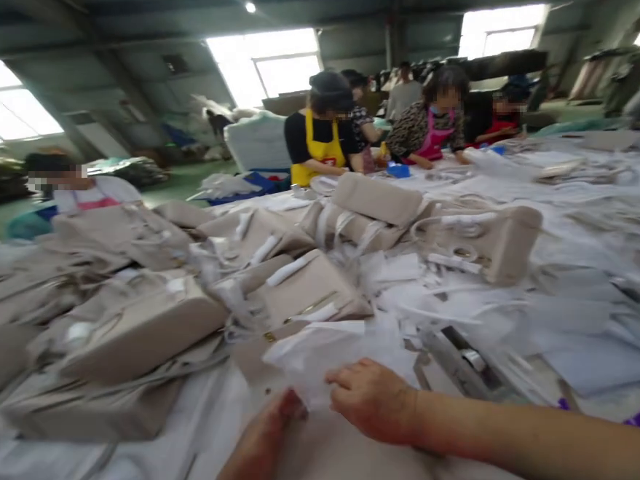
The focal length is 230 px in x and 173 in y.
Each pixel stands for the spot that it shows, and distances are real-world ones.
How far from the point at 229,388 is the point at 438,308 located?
533mm

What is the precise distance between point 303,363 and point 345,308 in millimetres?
178

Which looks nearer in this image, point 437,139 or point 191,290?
point 191,290

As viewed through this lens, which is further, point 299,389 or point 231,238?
point 231,238

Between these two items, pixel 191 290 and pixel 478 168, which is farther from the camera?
pixel 478 168

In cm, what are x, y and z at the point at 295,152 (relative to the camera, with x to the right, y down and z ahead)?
(-13.8, -70.0, 135.3)

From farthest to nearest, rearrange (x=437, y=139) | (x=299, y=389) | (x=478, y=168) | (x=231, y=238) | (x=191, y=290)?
(x=437, y=139), (x=478, y=168), (x=231, y=238), (x=191, y=290), (x=299, y=389)

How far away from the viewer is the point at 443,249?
1.961 ft

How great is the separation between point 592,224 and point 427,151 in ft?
3.94

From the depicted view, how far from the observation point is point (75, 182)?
1.79 metres

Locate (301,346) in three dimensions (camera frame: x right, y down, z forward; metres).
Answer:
(-0.025, 0.218, 0.366)

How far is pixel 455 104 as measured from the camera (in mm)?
1152

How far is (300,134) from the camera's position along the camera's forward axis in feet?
4.17

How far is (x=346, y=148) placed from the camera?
1387 millimetres

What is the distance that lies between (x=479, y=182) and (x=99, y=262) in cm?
166.0

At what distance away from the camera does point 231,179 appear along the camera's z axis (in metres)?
2.60

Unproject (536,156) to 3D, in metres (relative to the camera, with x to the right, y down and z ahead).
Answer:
(1.387, -0.711, 1.253)

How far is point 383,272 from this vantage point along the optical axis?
661 mm

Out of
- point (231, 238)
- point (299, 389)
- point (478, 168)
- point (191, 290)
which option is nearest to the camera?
point (299, 389)

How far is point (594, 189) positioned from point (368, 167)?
4.544 ft

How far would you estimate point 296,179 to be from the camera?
5.126 feet

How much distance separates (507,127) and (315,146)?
5.896ft

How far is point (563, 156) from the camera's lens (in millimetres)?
1177
